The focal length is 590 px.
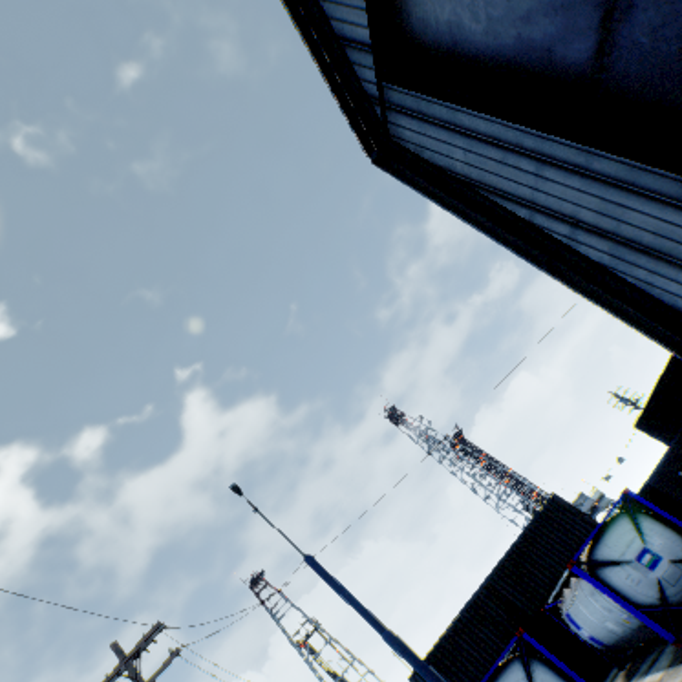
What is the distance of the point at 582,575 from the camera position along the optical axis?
1648 cm

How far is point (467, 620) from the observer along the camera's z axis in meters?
29.2

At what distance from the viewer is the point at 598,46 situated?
10.2 m

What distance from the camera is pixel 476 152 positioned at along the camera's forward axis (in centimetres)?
1295

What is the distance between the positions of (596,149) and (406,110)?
4.42 m

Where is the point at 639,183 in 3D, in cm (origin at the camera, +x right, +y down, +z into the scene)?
(512, -270, 1087)

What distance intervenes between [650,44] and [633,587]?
13318 mm

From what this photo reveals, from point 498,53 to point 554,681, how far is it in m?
14.9

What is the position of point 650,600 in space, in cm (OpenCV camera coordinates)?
(811, 693, 1600)

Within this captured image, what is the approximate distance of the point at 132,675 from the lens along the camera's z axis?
1328cm

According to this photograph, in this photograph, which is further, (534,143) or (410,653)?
(410,653)

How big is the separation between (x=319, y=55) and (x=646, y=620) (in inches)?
641

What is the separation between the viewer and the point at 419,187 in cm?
1455

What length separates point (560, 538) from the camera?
101 feet

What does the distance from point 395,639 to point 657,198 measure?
10.6 meters

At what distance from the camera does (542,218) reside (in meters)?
13.0

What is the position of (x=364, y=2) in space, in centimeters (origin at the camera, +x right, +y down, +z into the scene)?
(41, -667, 1206)

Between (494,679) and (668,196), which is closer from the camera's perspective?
(668,196)

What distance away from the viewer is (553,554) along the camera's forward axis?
3032 centimetres

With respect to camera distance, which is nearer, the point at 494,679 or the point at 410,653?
the point at 410,653

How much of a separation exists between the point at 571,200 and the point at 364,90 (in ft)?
17.3

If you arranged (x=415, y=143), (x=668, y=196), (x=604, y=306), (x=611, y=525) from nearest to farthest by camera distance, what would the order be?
(x=668, y=196), (x=604, y=306), (x=415, y=143), (x=611, y=525)

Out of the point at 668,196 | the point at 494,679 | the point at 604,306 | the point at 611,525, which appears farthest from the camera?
the point at 611,525
